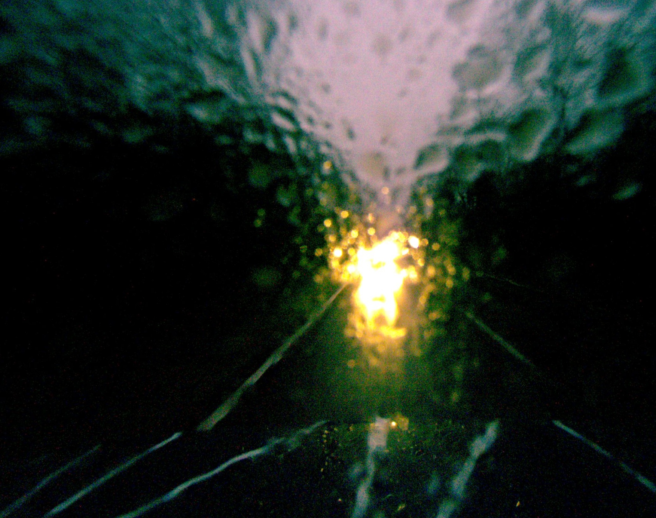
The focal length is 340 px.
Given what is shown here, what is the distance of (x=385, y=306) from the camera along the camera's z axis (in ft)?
30.3

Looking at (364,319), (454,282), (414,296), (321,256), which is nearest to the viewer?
(364,319)

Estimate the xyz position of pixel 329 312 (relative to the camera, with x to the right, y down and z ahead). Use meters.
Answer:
(0.05, 1.36, 8.79)

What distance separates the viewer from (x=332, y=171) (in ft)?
196

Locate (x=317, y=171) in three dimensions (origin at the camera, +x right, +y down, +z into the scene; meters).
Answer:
(-1.70, -13.83, 54.72)

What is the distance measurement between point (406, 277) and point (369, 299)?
21.2 ft

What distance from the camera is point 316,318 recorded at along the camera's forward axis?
8248 mm

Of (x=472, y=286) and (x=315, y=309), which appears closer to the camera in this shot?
(x=315, y=309)

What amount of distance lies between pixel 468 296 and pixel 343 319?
4.67 metres

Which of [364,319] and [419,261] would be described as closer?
[364,319]

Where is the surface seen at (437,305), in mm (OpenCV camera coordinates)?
(2862, 1235, 8693)

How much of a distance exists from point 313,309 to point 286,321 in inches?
52.2

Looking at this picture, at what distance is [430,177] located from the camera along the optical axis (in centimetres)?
6843

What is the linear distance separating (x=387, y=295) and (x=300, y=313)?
10.1ft

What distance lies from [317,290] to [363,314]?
6310 millimetres

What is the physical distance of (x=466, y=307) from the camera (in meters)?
8.32

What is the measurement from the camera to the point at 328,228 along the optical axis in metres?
54.6

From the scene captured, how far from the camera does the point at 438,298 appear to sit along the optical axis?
989 centimetres

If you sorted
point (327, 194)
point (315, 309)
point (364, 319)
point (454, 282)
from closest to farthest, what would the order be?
1. point (364, 319)
2. point (315, 309)
3. point (454, 282)
4. point (327, 194)

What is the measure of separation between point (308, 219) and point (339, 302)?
36.9 m

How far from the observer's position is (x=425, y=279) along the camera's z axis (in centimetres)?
1481

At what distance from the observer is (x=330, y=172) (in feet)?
204

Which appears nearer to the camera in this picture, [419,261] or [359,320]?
[359,320]
